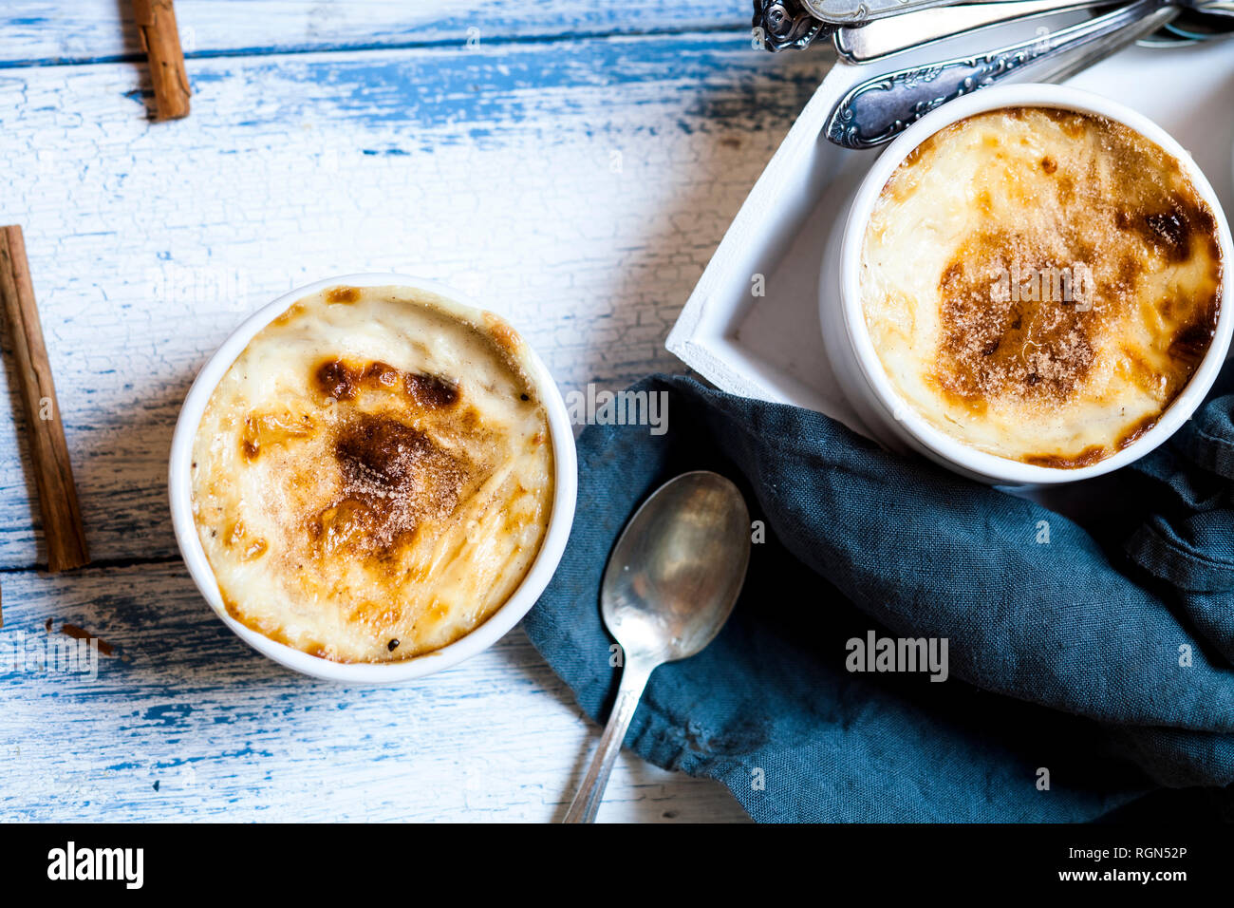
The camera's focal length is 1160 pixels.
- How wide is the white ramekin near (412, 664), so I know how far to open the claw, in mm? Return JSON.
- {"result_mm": 94}
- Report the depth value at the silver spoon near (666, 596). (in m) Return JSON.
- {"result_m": 0.306}
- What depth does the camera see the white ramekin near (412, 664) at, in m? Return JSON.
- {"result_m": 0.265}
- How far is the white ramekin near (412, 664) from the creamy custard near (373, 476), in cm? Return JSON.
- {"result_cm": 4.7}
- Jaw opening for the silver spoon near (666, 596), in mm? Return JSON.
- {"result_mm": 34}
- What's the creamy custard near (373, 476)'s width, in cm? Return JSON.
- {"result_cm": 9.0}
